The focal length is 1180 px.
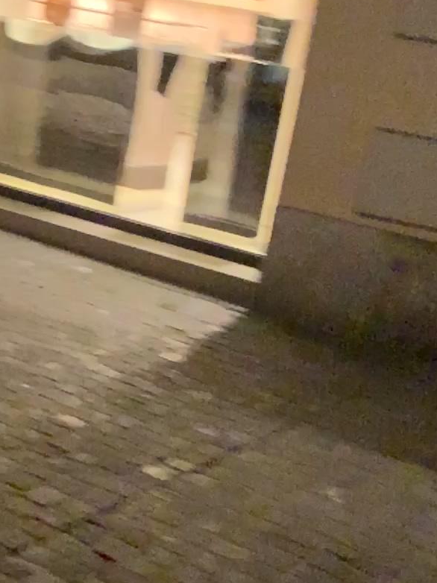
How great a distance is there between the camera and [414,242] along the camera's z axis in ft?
16.6

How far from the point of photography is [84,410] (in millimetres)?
3840

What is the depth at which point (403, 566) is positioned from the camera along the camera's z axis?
3.14 metres

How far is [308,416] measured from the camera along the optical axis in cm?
415

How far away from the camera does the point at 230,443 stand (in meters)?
3.78
